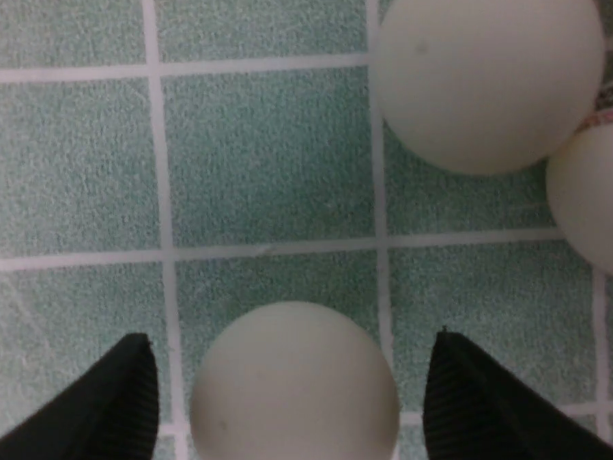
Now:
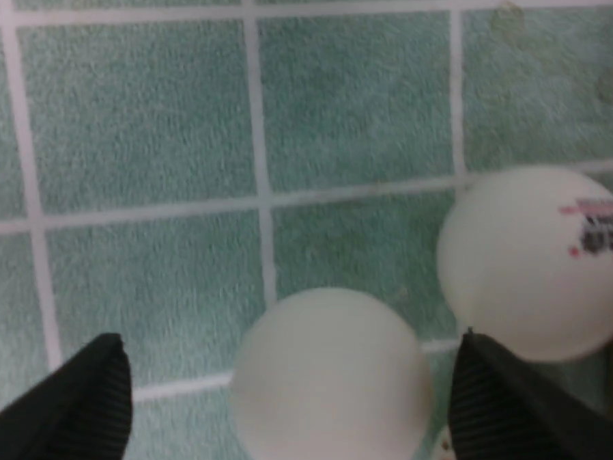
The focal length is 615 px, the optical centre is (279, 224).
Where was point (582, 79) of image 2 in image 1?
out of view
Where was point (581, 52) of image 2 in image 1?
out of view
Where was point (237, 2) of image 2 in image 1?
out of view
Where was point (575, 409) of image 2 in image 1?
on the gripper
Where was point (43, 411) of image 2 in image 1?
on the gripper
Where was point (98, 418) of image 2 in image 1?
on the gripper
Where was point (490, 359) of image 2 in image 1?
on the gripper
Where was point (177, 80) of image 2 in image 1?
out of view
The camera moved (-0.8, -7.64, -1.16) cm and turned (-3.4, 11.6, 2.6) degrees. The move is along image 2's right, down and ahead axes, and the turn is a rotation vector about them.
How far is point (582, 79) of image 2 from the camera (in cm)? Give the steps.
In image 1: out of view, so can't triangulate
Depth ≈ 15.0 cm
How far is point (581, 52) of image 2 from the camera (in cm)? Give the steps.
In image 1: out of view, so can't triangulate
Depth ≈ 14.9 cm
